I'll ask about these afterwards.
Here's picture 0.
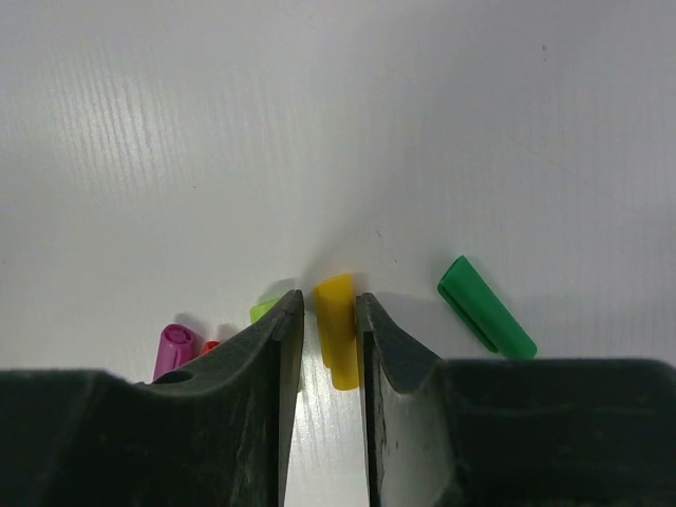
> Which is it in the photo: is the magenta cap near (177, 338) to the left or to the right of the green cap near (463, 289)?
left
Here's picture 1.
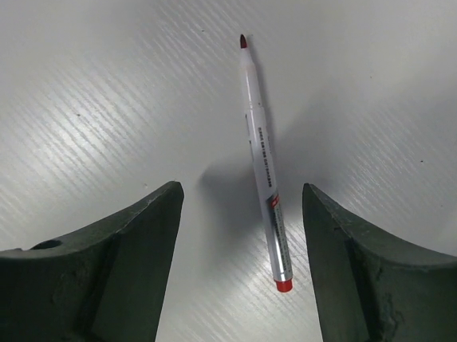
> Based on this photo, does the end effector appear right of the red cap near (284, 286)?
nope
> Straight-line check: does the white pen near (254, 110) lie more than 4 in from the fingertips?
nope
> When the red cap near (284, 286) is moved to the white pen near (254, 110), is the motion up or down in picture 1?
up
